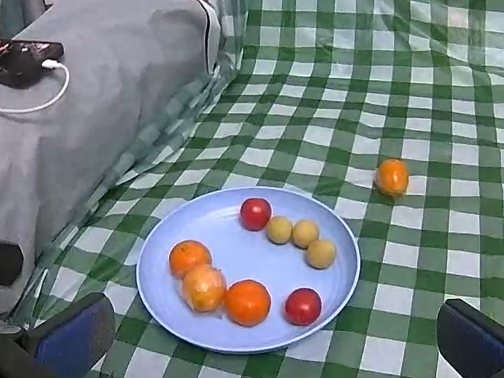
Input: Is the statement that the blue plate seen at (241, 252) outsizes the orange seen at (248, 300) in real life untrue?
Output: no
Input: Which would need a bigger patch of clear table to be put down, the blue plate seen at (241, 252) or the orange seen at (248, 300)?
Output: the blue plate
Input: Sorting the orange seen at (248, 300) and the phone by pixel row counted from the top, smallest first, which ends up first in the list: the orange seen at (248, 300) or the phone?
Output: the phone
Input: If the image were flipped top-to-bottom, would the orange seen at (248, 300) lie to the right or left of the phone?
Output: right
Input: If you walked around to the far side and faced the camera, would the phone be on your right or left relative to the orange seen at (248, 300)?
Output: right
